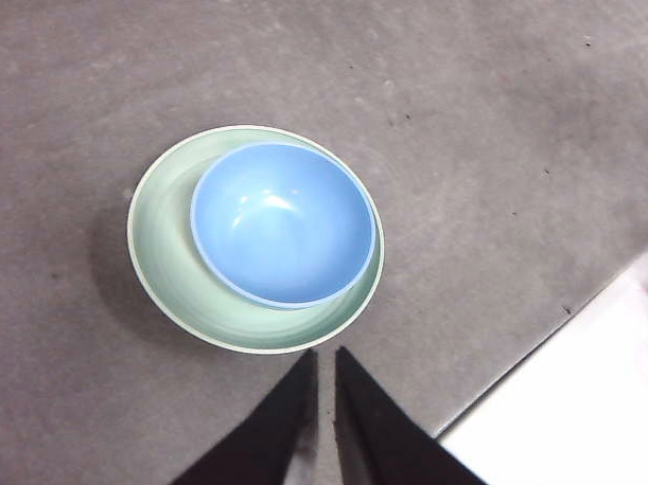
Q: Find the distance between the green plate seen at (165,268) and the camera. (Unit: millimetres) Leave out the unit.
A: 332
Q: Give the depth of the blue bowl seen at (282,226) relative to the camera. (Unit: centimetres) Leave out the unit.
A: 39.3
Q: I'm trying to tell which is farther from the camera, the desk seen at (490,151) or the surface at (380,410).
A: desk seen at (490,151)
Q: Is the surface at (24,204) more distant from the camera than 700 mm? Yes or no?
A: no
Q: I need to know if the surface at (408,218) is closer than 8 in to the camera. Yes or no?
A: no
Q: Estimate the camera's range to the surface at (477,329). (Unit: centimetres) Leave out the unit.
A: 41.9
